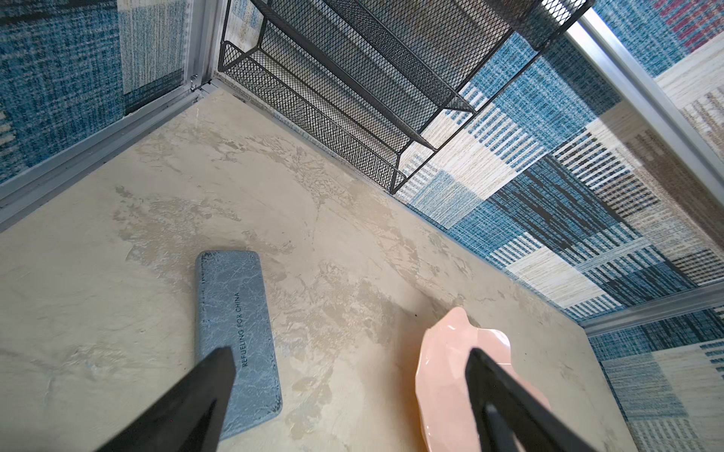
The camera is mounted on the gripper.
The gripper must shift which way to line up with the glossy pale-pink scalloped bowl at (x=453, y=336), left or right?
For the glossy pale-pink scalloped bowl at (x=453, y=336), it's right.
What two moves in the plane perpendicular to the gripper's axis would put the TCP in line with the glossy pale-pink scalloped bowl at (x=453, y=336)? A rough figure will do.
The alignment correction needed for the glossy pale-pink scalloped bowl at (x=453, y=336) in the gripper's own frame is 6in right and 9in down.
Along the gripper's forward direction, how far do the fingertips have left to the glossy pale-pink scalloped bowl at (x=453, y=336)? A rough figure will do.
The glossy pale-pink scalloped bowl at (x=453, y=336) is 8in ahead.
